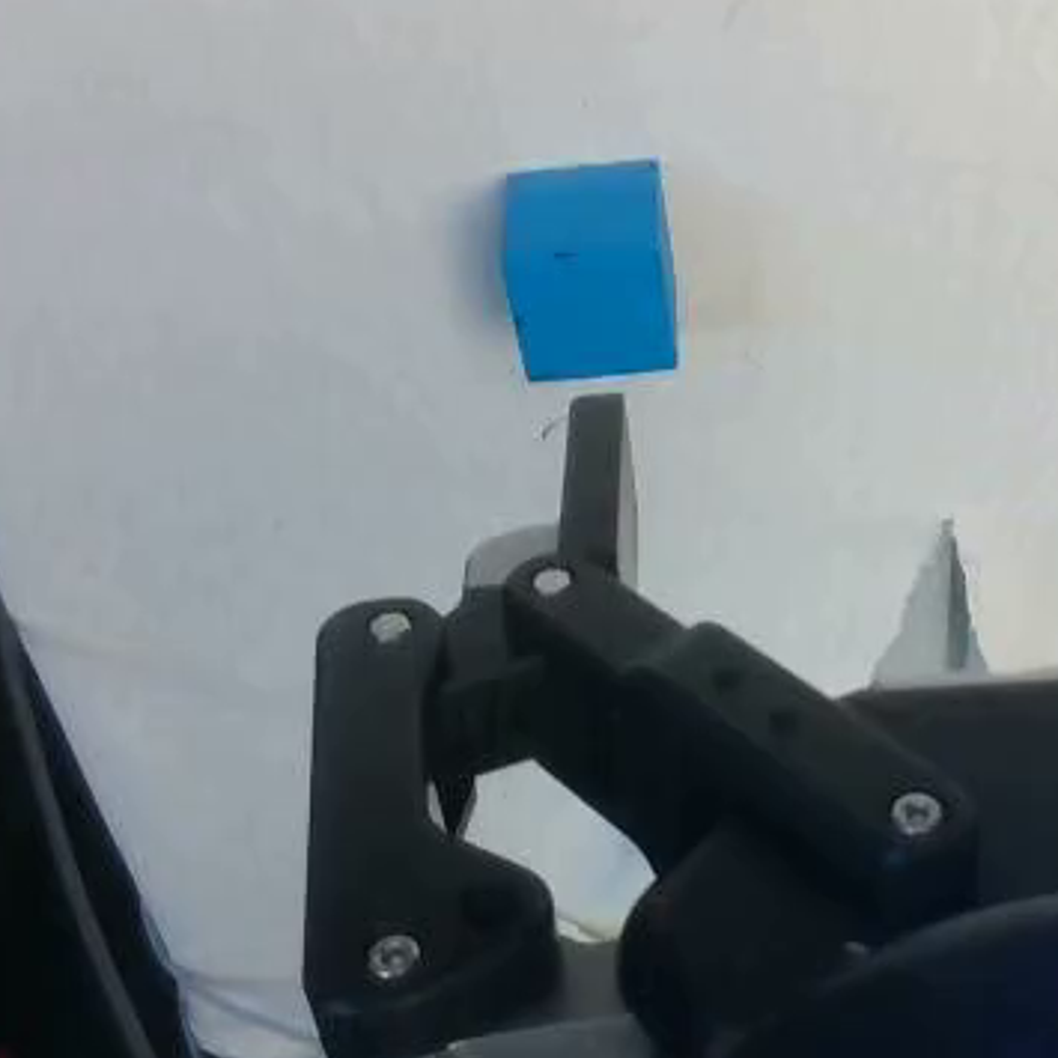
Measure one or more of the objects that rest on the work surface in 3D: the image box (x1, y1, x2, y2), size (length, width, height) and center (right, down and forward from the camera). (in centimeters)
blue cube: [501, 161, 677, 381], [5.2, 4.9, 5.2], [2.3, -8.6, 59.7] cm

